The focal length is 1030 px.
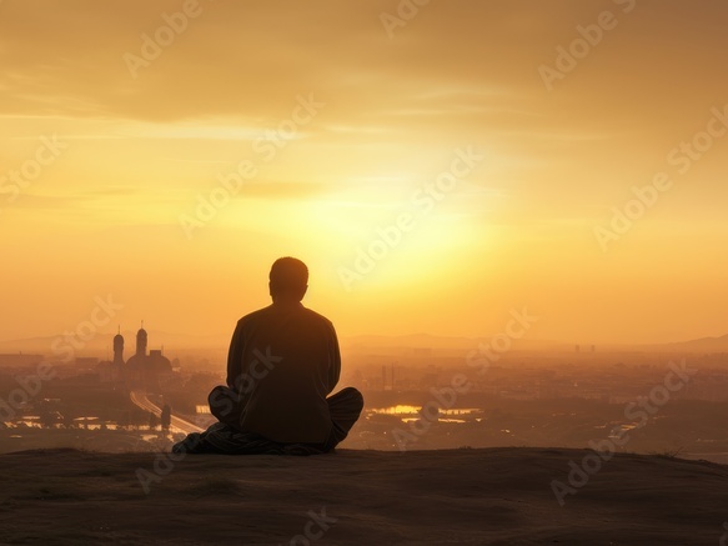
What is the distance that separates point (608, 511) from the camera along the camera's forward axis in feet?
25.8

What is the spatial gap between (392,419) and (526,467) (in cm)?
5964

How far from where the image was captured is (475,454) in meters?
10.6

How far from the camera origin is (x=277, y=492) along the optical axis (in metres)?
7.91

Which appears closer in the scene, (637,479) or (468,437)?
(637,479)

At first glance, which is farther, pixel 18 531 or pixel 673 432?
pixel 673 432

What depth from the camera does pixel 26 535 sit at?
6386 mm

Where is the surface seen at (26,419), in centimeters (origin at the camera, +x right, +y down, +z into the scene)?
(-2395, 1040, 7255)

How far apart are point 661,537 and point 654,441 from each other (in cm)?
5258

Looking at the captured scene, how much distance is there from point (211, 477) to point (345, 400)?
3.26 m

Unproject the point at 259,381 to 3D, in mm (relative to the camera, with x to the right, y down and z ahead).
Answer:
(-1096, 1136, 10754)

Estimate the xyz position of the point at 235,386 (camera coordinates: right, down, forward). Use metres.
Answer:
(-1.37, 1.21, 10.98)

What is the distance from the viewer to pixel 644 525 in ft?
23.6

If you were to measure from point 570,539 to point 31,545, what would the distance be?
333 centimetres

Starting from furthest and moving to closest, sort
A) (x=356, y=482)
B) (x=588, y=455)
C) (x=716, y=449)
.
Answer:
(x=716, y=449), (x=588, y=455), (x=356, y=482)

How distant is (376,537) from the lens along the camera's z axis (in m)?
6.69

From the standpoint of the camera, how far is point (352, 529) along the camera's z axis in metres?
6.84

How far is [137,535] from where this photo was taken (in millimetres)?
6530

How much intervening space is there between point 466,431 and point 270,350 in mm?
49924

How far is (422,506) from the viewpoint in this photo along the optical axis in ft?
25.3

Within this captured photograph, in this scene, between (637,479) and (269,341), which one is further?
(269,341)

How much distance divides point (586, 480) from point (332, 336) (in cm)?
342

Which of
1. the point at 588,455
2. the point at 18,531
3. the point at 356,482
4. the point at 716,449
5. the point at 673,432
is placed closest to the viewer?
the point at 18,531
